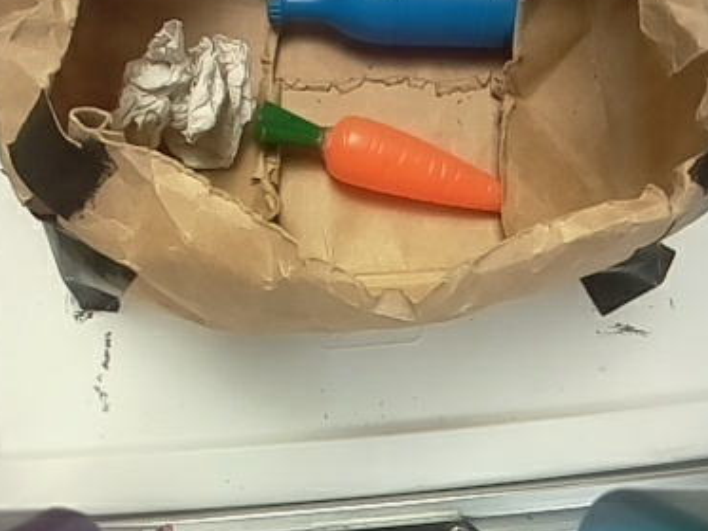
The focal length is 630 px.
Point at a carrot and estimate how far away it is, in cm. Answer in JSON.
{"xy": [409, 164], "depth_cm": 26.5}
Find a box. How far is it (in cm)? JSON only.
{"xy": [219, 274], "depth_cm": 16.6}
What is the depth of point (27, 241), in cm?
28.8
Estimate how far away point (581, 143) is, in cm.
28.2
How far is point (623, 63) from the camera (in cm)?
27.5
